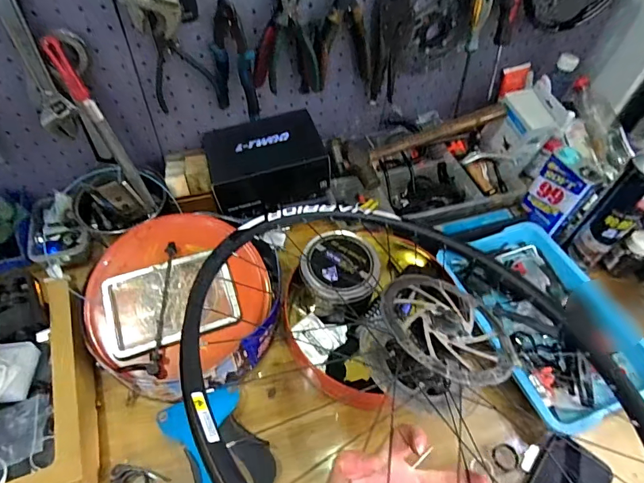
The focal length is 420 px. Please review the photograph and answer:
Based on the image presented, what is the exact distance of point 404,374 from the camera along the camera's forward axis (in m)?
0.511

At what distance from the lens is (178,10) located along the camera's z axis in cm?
52.7

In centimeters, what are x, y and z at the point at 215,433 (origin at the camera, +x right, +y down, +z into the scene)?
(-8.8, 15.6, 34.5)

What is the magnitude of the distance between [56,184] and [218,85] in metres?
0.370

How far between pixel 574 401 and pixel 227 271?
21.54 inches

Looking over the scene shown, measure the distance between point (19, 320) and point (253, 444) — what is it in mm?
403

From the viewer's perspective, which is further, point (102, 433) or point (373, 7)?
point (373, 7)

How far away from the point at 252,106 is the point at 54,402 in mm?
530

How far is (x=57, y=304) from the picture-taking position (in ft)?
2.134

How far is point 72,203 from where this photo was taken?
747 mm

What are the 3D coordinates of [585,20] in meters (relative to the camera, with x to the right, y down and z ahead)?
(0.464, -0.393, 0.772)

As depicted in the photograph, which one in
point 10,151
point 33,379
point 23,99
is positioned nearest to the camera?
point 33,379

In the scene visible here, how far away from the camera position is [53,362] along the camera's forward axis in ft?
1.970

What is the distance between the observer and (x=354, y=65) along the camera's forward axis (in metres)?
0.769

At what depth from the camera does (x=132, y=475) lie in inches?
21.99

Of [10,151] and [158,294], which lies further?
[10,151]

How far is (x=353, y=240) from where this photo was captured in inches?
26.64

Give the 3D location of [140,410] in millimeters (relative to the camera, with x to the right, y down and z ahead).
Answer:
(-269, 249, 615)

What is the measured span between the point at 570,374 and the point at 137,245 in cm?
70.1

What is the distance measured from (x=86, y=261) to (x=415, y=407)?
634mm

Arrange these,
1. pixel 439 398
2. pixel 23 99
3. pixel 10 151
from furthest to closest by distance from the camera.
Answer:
1. pixel 10 151
2. pixel 23 99
3. pixel 439 398

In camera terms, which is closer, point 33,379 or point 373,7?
point 33,379

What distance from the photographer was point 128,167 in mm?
694
